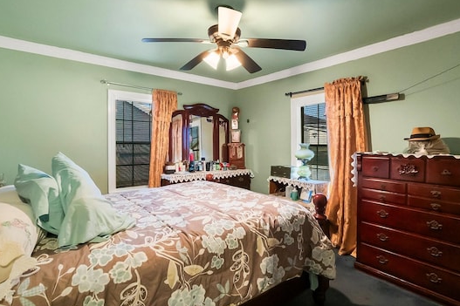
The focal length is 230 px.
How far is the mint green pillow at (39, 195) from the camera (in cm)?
129.8
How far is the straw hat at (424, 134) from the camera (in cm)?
220.5
